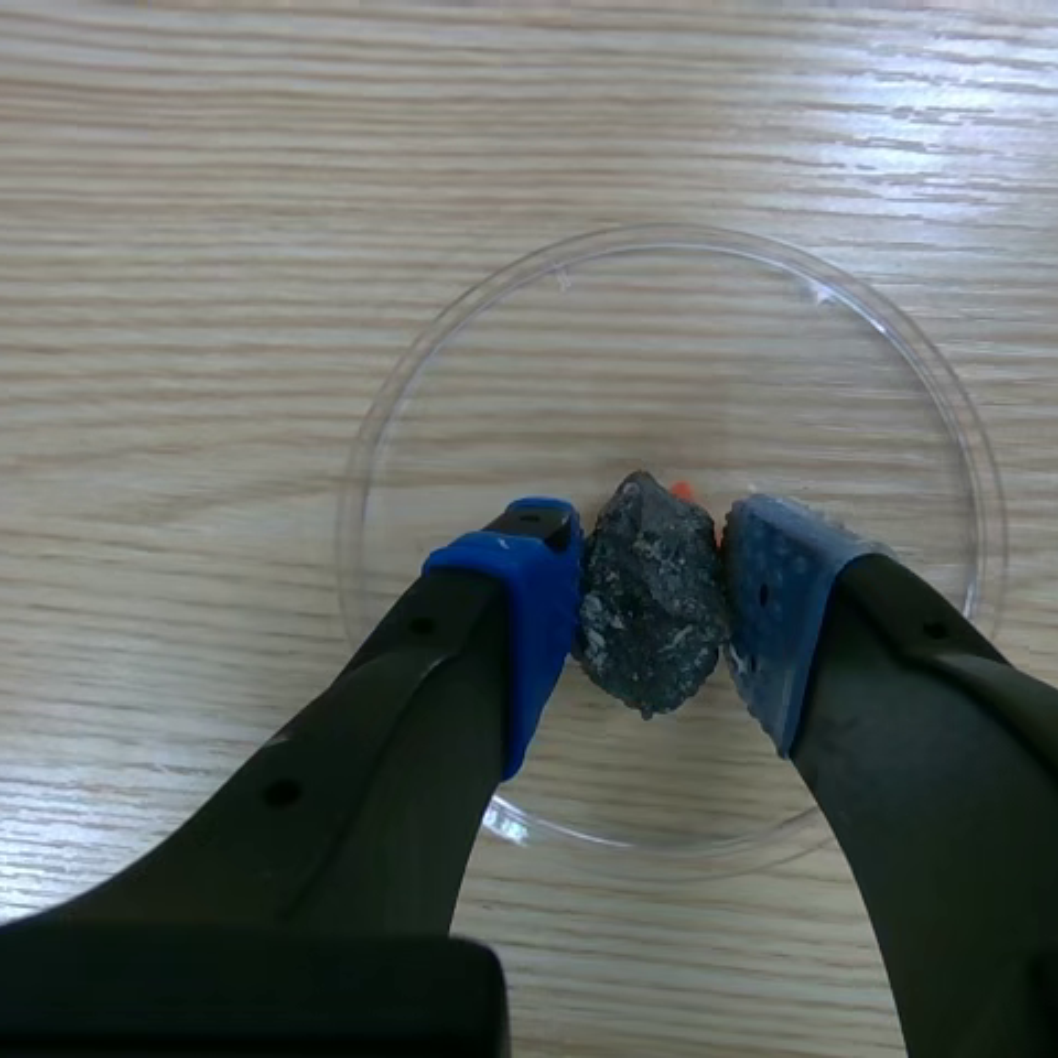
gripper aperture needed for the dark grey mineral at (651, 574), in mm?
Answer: The true width of the dark grey mineral at (651, 574) is 22 mm.
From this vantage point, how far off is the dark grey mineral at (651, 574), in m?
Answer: From the viewpoint of this photo, the dark grey mineral at (651, 574) is 0.13 m away.
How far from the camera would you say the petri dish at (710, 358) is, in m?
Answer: Looking through the camera, the petri dish at (710, 358) is about 0.12 m away.
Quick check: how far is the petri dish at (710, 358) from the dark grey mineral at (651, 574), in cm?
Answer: Measured in 3D, the distance from the petri dish at (710, 358) to the dark grey mineral at (651, 574) is 3 cm.
